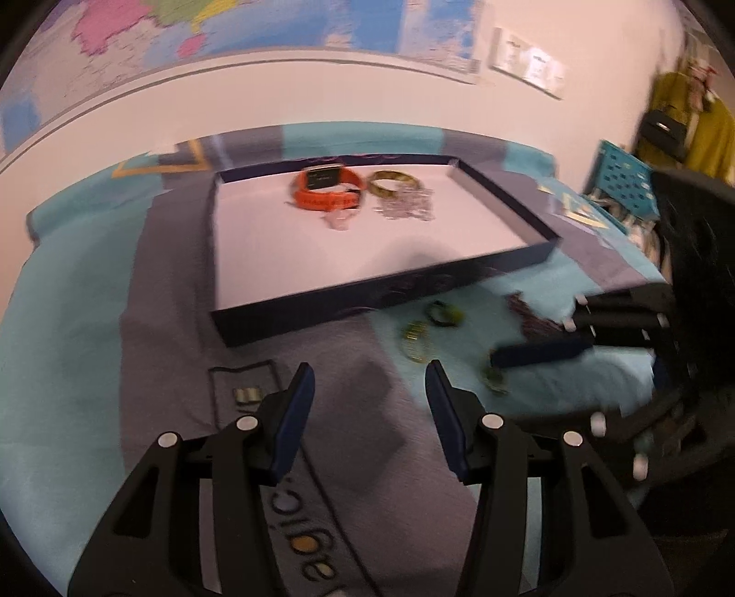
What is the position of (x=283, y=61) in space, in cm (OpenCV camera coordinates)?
(-10.8, -29.3, 24.7)

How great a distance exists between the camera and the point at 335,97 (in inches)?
12.27

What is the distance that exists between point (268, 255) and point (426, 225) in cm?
14.3

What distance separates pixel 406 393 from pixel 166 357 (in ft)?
0.463

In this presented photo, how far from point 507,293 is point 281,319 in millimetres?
170

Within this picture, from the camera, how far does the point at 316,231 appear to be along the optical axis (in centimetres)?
22.5

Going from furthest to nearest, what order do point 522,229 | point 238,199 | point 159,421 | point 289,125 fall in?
point 289,125 > point 522,229 > point 238,199 > point 159,421

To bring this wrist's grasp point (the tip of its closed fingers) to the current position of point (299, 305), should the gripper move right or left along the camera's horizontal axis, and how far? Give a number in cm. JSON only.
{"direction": "left", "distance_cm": 3.7}

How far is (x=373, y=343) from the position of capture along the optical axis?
163 mm

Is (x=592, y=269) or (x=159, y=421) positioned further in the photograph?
(x=592, y=269)

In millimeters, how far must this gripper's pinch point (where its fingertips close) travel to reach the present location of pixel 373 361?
25

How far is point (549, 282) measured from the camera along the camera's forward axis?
0.228 meters

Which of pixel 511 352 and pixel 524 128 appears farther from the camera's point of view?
pixel 524 128

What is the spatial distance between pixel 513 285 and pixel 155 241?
0.314 meters

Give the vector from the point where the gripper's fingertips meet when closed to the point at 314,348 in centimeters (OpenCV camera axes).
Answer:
(-3.1, -0.6, 2.5)

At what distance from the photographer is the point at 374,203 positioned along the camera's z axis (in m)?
0.267

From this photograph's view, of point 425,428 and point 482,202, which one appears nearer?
point 425,428

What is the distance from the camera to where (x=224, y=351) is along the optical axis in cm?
14.3

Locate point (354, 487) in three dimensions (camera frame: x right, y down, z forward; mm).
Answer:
(-7, 87, 108)

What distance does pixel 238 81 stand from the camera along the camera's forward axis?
24.4cm

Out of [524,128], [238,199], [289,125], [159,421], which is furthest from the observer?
[524,128]

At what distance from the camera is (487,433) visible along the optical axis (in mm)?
69

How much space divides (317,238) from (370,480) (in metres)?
0.176

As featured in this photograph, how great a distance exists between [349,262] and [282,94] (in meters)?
0.265

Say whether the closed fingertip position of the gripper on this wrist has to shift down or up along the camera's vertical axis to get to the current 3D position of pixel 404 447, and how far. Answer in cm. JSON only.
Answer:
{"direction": "down", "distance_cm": 3.9}

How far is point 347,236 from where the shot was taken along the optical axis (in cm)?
22.5

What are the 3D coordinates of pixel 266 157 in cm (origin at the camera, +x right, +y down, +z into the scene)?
(-13.5, -18.1, 31.9)
